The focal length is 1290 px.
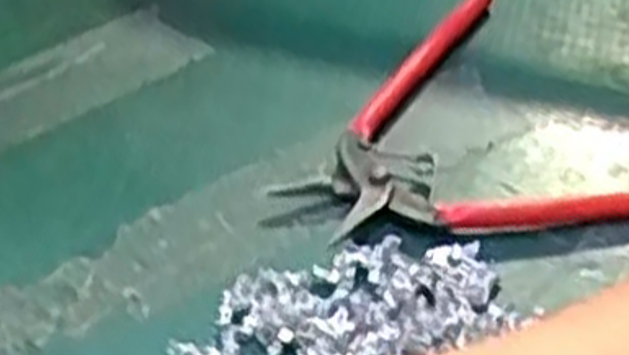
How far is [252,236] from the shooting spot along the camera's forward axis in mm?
392

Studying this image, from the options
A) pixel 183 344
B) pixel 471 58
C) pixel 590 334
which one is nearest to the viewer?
pixel 590 334

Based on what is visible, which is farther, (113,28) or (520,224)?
(113,28)

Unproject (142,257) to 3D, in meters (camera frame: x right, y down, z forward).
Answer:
(-0.051, 0.024, 0.386)

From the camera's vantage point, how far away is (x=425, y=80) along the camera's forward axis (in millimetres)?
449

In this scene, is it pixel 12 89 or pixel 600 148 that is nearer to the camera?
pixel 600 148

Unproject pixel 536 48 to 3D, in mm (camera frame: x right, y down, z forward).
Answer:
(80, -46, 465)

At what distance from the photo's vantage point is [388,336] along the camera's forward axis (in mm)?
343

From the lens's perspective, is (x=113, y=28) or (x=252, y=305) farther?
(x=113, y=28)

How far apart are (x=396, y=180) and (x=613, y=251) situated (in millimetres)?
71

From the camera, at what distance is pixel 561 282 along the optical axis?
1.207 ft

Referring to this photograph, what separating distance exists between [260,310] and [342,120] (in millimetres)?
97

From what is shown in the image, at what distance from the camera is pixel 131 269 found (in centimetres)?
38.3

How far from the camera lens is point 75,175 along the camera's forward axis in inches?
16.58

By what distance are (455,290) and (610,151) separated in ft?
0.284

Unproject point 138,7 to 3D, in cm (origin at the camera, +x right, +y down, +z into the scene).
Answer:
(-6.7, -6.5, 49.9)

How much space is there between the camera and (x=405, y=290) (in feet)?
1.174

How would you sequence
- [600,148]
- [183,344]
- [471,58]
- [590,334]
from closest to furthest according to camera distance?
[590,334], [183,344], [600,148], [471,58]

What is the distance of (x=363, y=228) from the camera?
0.382m

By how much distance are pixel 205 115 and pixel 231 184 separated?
3.9cm

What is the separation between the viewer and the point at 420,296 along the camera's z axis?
35.8 cm

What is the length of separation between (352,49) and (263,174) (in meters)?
0.080

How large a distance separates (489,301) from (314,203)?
2.66 inches
